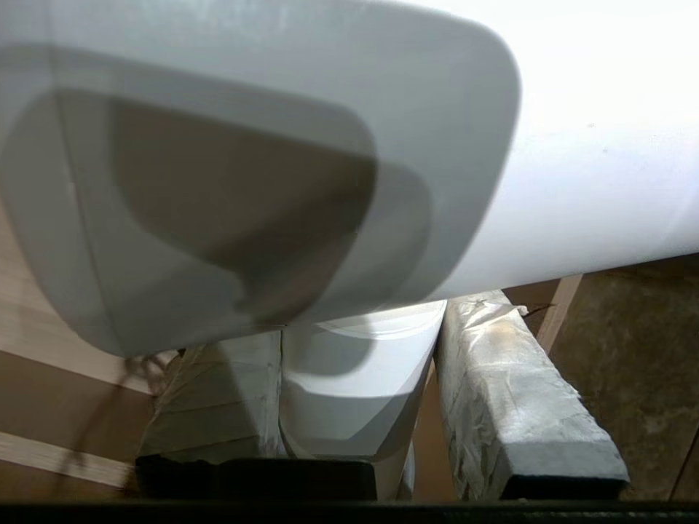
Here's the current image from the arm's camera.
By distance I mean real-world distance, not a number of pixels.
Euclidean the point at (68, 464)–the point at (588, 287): 49.1 cm.
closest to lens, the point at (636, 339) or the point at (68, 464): The point at (68, 464).
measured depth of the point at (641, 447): 39.8 cm.
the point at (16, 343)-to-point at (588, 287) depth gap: 13.6 cm.
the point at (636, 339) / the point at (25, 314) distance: 52.6 cm.
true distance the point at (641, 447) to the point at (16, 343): 52.1 cm.
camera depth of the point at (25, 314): 36.5 cm.
